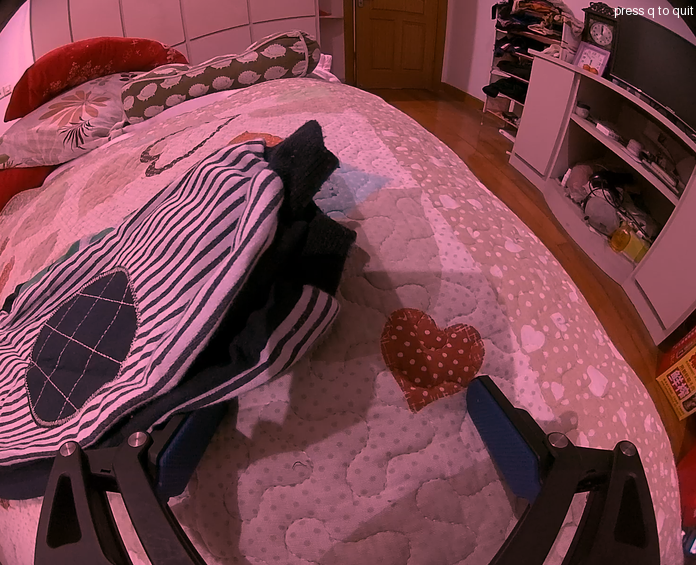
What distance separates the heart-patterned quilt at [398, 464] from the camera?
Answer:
3.2 inches
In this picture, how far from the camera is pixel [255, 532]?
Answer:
2.5 inches
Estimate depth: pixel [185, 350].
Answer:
3.1 inches
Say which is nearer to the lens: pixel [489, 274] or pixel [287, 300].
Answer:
pixel [287, 300]
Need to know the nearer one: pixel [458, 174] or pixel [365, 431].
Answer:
pixel [365, 431]
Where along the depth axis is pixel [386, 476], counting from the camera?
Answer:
3.1 inches
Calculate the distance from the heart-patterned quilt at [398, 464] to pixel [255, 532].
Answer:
2.2 inches
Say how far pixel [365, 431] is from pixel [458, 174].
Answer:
7.9 inches
